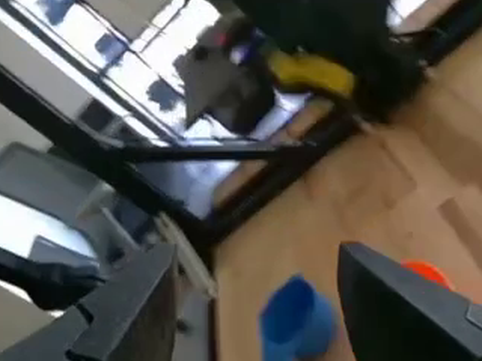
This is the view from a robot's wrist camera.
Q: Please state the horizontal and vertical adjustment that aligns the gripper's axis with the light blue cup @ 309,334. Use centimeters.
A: 7.7 cm to the right; 25.2 cm down.
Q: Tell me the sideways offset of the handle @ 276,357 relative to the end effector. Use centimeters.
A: 4.5 cm to the right.
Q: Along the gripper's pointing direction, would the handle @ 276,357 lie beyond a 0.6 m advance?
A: No.
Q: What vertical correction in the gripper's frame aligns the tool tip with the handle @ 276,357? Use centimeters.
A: 27.4 cm down.
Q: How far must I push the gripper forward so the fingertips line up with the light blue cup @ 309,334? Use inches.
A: 11.6 in.
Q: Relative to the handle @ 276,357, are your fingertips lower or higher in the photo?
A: Higher.
